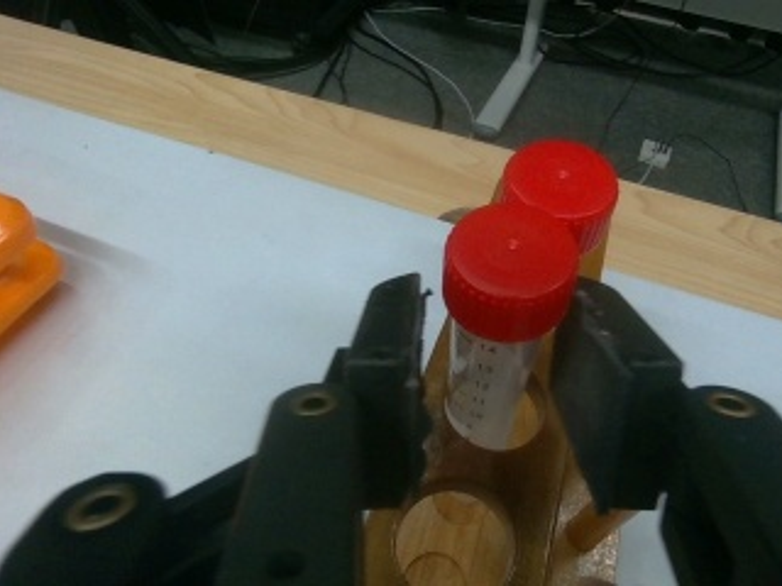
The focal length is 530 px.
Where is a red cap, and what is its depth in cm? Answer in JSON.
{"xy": [511, 250], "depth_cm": 6.7}
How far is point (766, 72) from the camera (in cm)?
163.4
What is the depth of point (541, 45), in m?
1.631
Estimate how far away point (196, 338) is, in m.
0.220
